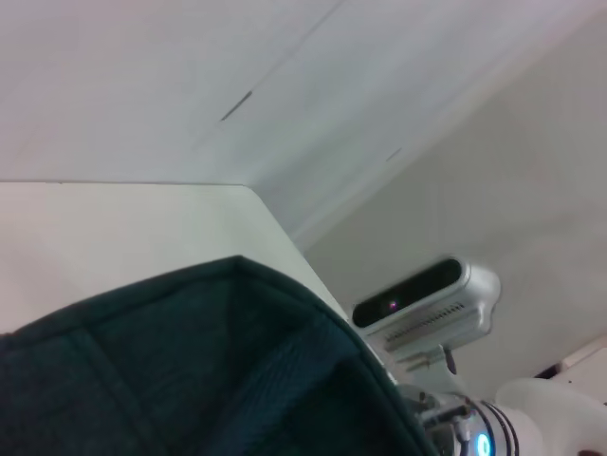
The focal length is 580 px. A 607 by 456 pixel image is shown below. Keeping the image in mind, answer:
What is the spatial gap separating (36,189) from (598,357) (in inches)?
58.03

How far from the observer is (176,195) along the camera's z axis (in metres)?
0.635

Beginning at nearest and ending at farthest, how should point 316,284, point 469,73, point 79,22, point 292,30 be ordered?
point 79,22 → point 292,30 → point 316,284 → point 469,73

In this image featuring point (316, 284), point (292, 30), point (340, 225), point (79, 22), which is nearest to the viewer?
point (79, 22)

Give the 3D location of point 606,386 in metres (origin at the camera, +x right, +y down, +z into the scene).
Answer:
(0.796, 0.401, 1.503)

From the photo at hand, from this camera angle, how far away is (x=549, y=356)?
146.6 centimetres

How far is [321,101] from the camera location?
0.689 metres

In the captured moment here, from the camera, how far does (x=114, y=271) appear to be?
1.577 ft

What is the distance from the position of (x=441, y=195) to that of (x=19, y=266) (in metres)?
1.225

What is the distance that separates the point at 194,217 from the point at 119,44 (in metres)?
0.280

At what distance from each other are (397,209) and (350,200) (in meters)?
0.184

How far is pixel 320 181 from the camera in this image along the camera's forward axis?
1.041 m

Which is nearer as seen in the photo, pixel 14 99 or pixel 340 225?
pixel 14 99

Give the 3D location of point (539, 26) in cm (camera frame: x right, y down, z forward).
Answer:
(43.5, -36.9, 105.1)

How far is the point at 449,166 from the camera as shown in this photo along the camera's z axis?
1.476 m

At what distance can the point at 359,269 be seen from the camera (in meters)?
1.565

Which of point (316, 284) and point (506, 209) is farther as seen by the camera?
point (506, 209)

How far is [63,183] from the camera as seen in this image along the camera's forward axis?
1.624 ft

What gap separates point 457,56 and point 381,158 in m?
0.337

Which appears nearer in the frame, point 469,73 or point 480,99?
point 469,73

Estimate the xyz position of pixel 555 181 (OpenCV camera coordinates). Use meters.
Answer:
(0.621, -0.118, 1.407)

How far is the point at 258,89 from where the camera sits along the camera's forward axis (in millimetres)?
562

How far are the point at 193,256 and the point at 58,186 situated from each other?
151 mm
